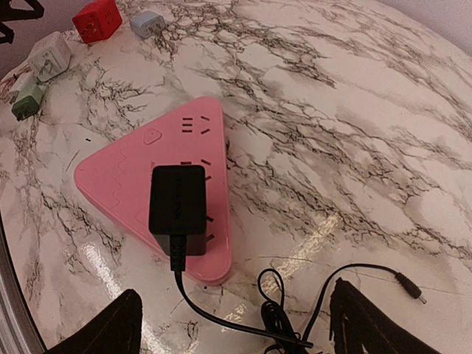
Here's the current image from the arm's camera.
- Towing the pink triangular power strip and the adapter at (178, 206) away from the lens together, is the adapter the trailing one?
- Yes.
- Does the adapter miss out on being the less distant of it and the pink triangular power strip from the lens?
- No.
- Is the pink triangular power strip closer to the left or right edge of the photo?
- Left.
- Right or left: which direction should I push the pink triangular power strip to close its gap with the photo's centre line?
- Right.
